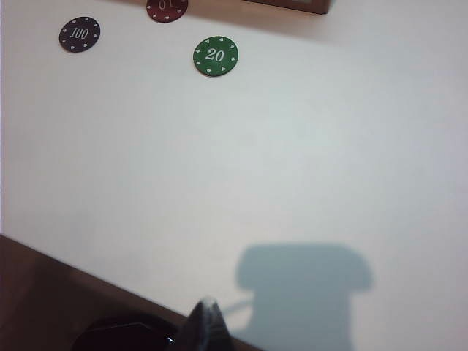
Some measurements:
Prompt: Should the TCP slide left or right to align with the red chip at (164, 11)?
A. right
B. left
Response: B

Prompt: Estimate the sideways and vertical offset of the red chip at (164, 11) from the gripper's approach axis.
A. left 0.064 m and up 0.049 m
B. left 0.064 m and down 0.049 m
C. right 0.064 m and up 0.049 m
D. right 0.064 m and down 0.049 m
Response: A

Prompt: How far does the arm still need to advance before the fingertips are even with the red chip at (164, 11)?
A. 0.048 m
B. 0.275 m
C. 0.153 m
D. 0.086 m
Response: B

